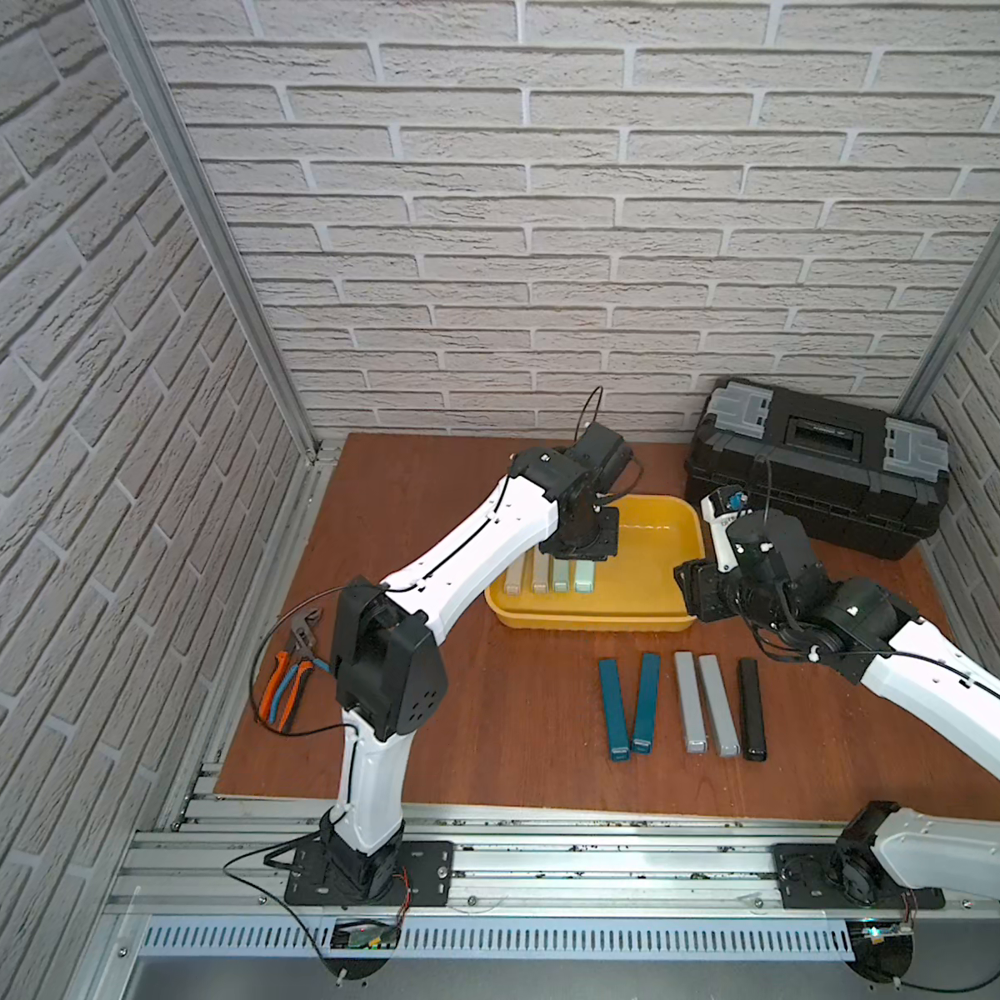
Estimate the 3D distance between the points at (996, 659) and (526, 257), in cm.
97.8
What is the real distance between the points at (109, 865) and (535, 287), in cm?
98.8
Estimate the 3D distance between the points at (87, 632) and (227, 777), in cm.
28.4
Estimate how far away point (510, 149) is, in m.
0.838
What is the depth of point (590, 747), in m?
0.861
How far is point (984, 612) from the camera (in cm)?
98.4
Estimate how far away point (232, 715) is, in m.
0.904
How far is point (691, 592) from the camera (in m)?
0.689
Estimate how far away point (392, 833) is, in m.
0.655
